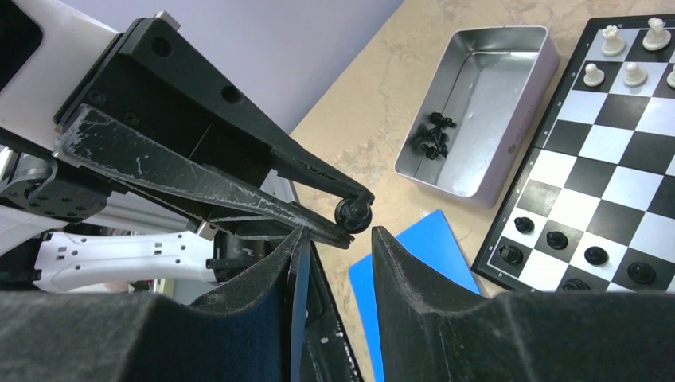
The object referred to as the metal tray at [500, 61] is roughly 8 inches long.
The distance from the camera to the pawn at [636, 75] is 12 inches.
